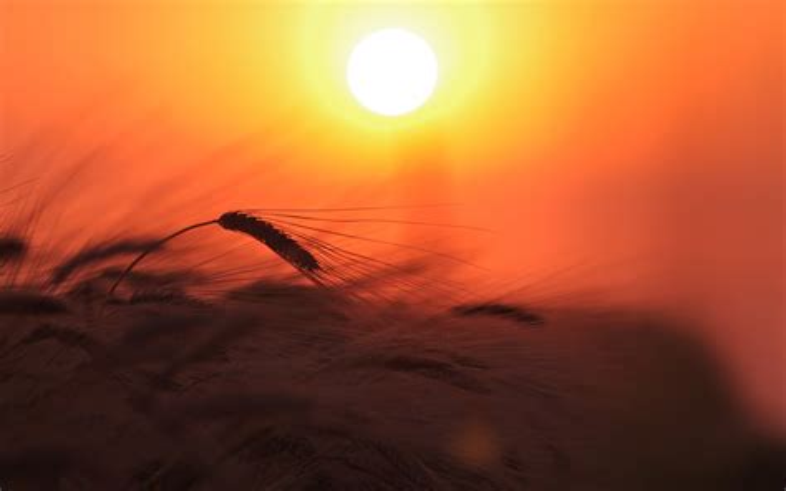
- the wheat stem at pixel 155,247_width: 0.3 centimetres
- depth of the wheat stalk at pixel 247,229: 84.0 centimetres
